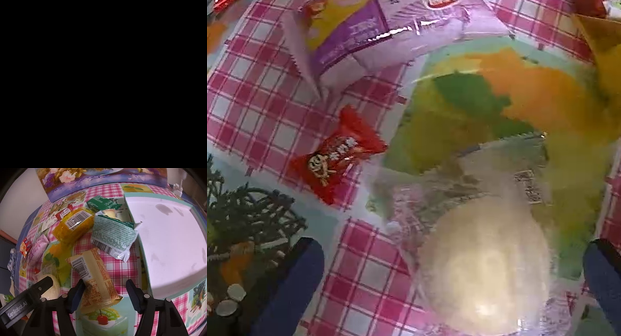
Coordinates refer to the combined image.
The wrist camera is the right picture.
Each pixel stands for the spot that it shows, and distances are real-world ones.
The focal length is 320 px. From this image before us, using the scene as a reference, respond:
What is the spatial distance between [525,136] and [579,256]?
0.07m

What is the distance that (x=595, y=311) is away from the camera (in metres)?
0.13

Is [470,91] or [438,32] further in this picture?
[470,91]

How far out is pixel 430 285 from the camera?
0.11 m

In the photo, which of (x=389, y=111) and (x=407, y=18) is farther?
(x=389, y=111)

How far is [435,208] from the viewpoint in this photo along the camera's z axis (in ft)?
0.41

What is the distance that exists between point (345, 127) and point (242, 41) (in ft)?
0.34

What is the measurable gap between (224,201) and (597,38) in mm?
212

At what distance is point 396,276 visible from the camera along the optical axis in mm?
141

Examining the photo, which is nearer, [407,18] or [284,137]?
[407,18]

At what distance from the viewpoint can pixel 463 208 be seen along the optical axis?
116 mm

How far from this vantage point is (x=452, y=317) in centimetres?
10.4

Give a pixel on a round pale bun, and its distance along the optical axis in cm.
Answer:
[488,273], 10.3 cm

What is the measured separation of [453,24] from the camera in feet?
0.42

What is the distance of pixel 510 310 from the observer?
102 millimetres

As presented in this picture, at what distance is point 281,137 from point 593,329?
0.630ft

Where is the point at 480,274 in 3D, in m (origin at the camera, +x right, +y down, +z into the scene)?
(0.022, 0.037, 0.103)

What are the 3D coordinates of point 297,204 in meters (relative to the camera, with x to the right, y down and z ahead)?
(-0.058, 0.019, 0.149)
